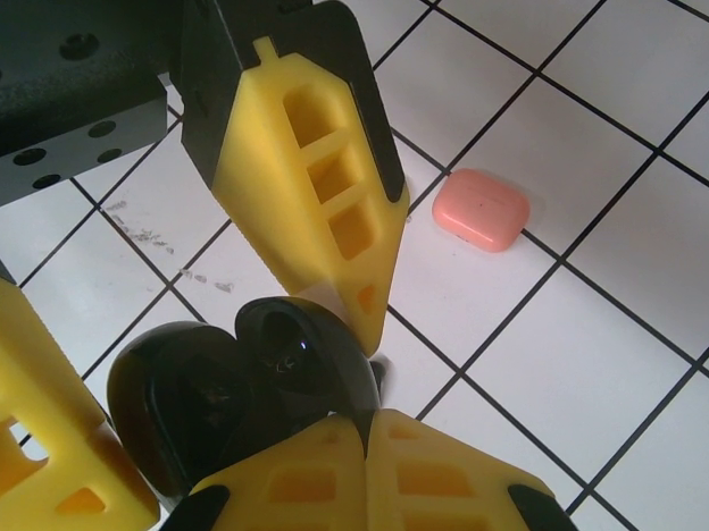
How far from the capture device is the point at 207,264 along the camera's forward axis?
0.340 m

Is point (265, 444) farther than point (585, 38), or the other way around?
point (585, 38)

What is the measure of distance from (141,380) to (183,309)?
0.895ft

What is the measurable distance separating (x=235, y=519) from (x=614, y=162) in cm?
32.9

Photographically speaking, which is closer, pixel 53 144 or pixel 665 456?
pixel 53 144

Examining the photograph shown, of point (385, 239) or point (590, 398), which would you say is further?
point (590, 398)

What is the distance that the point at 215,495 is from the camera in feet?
0.199

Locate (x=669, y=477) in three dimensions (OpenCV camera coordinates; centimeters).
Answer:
(18.5, 12.4, 25.8)

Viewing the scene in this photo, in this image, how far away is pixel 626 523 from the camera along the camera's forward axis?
0.842 ft

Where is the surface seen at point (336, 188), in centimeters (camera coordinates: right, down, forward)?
(-0.4, -1.6, 9.1)

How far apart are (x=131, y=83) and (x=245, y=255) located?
24.2 cm

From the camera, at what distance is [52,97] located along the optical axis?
0.296ft

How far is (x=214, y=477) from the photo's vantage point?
0.215 ft

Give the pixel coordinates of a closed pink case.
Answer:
[481,208]

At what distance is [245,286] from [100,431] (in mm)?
261

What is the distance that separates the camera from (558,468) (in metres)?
0.269

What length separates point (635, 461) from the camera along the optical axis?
0.263 meters

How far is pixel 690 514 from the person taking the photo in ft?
0.827
